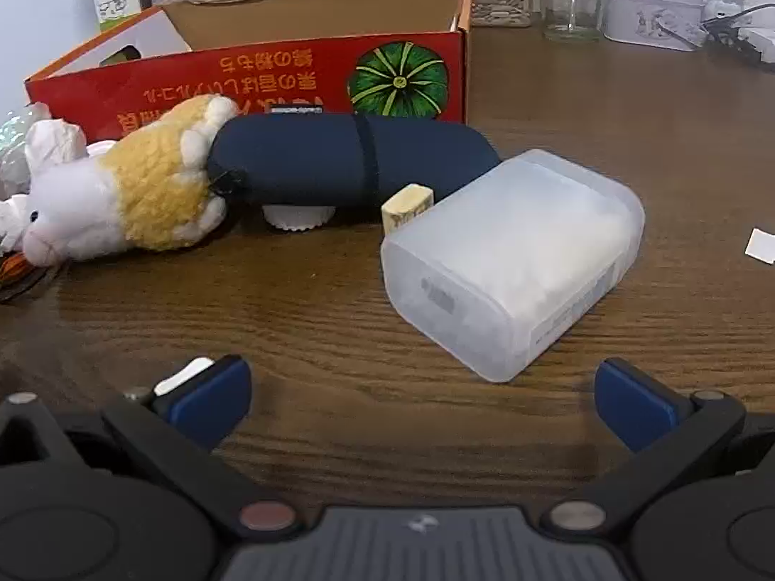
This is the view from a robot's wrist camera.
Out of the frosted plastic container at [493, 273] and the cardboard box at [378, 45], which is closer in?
Going with the frosted plastic container.

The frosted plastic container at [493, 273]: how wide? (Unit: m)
0.094 meters, roughly.

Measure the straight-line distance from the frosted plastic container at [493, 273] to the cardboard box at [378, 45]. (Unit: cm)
About 17.1 centimeters apart.

